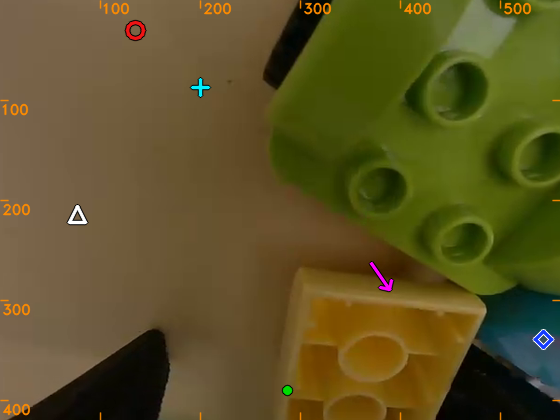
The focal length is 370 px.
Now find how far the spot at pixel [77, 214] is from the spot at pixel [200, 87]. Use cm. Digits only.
4.1
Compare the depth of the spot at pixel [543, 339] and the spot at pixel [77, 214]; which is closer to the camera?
spot at pixel [543, 339]
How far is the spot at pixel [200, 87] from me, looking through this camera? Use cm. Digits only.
7.0
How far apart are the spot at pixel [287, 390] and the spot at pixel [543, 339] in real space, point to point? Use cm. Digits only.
4.9
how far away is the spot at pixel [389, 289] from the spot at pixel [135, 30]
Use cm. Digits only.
6.4
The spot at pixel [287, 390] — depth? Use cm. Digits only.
7.2
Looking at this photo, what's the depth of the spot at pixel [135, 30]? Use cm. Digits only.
6.6
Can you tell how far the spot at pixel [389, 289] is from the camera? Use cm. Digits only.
6.2
